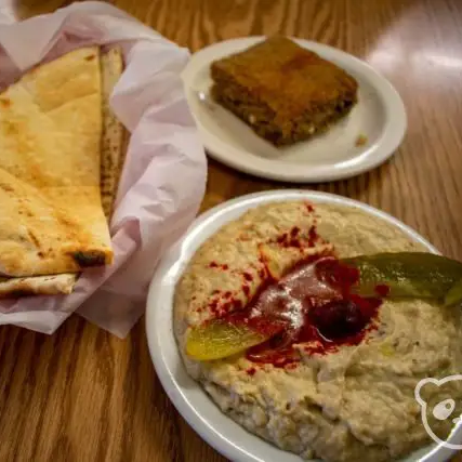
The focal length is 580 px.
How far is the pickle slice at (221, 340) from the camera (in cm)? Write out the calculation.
Opposite edges: (187, 356), (265, 330)
Actual span ≈ 4.1 cm
Apparent span = sqrt((265 - 187)^2 + (356 - 330)^2) = 82 px
Depth = focal length * actual span / apparent span = 580 * 4.1 / 82 = 29.0 cm
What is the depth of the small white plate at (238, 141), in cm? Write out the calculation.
Opposite edges: (189, 108), (405, 108)
Actual span ≈ 17.9 cm
Apparent span = 405 - 189 = 216 px
Depth = focal length * actual span / apparent span = 580 * 17.9 / 216 = 48.1 cm
